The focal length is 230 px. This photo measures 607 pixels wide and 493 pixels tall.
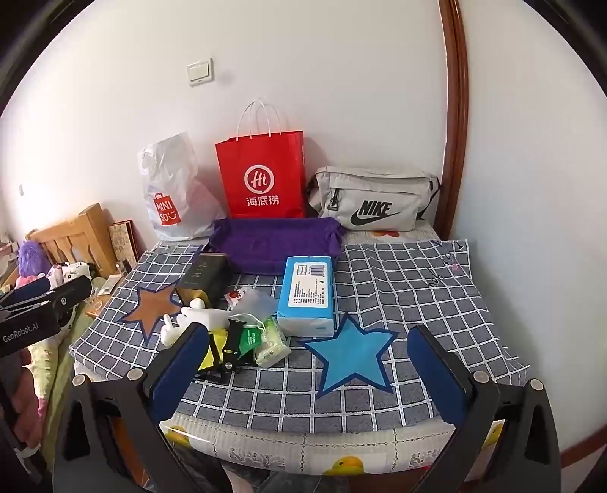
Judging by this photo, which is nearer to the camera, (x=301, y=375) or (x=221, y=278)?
(x=301, y=375)

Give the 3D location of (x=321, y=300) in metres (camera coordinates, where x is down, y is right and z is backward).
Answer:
(0.069, 0.021, -0.377)

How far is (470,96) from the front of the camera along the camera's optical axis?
0.46m

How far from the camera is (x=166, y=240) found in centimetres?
66.7

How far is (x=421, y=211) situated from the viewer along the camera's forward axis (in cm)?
67.3

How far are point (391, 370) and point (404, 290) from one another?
186 mm

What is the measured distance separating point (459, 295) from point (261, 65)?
80.7cm

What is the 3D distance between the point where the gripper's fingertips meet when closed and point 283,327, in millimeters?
259

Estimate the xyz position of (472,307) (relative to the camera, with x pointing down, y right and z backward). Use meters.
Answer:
(0.102, 0.339, -0.390)

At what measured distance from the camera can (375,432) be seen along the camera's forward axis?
0.797 feet

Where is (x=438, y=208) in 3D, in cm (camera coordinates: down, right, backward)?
(-18.2, 47.9, -75.3)

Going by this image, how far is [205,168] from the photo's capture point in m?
0.70

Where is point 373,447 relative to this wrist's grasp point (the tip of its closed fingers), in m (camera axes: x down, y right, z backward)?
(0.215, 0.085, -0.097)

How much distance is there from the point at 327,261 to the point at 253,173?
0.34 m

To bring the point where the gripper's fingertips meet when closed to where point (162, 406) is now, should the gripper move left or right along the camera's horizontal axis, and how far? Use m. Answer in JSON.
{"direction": "left", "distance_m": 0.054}

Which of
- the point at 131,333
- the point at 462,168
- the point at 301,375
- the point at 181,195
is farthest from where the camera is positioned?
the point at 462,168

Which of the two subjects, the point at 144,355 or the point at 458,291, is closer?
the point at 144,355

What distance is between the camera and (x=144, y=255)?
60.1 cm

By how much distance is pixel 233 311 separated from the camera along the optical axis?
15.59 inches

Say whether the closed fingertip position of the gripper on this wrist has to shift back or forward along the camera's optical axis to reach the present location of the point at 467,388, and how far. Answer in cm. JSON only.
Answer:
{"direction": "back", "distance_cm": 7.2}

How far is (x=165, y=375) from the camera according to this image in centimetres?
6.6

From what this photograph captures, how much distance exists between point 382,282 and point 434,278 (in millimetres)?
132

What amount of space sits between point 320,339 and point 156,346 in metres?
0.32

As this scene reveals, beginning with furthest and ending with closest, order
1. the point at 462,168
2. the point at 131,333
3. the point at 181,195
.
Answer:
the point at 462,168 > the point at 181,195 > the point at 131,333

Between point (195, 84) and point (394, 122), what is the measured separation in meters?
0.65

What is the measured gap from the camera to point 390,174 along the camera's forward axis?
602 mm

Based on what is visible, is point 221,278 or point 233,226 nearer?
point 221,278
